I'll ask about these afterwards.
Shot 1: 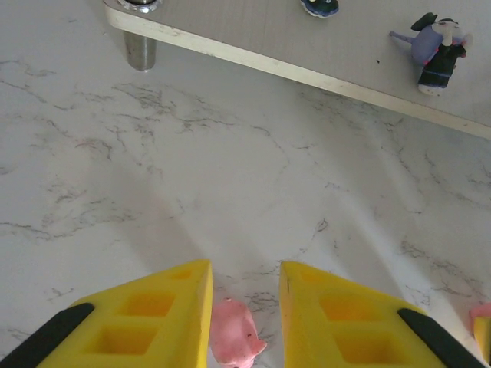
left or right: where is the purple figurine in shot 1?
right
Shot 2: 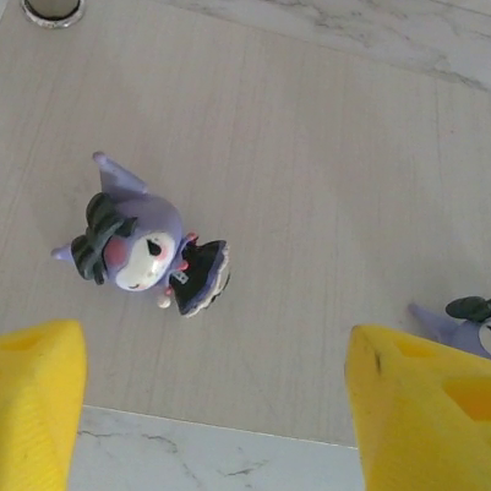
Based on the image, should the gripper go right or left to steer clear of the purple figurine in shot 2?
right
